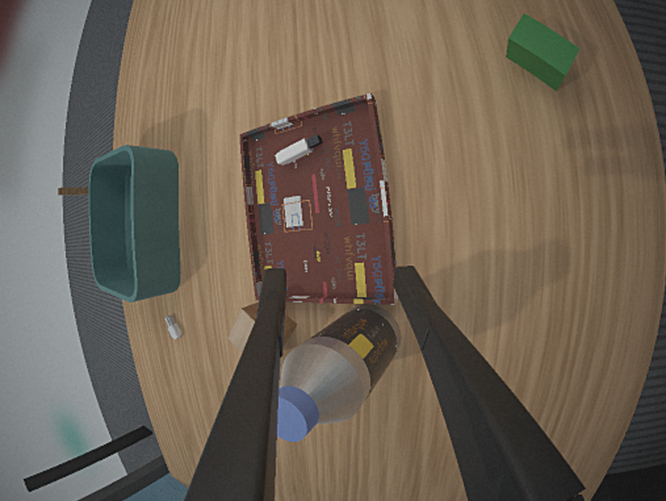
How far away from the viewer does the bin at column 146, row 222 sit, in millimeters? ~321 mm
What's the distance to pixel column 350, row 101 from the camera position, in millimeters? ~238 mm
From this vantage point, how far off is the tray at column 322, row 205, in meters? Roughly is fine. ~0.27 m
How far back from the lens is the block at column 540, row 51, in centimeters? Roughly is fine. ~15 cm
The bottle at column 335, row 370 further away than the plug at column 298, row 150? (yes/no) no
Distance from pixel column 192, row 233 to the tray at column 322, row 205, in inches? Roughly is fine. ~7 in
